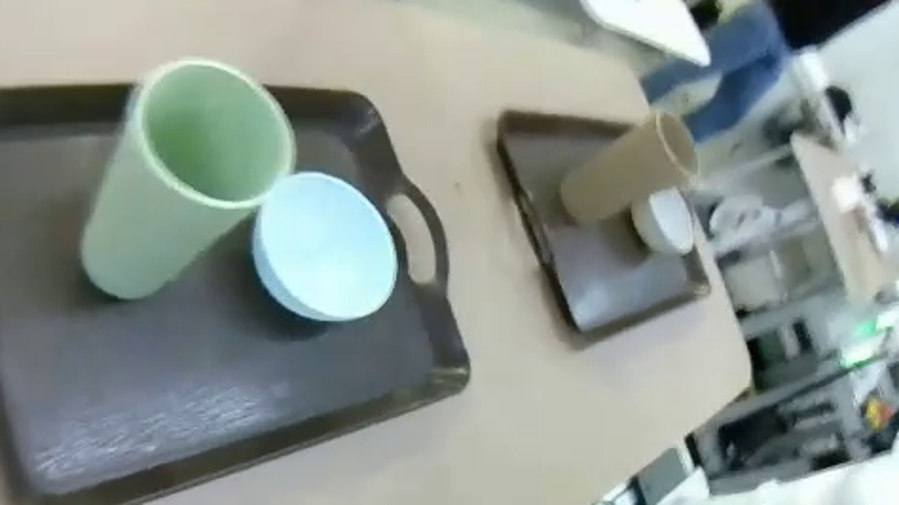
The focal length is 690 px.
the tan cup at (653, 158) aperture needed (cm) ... 7.2
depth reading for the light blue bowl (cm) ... 48.1
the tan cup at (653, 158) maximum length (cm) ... 17.2
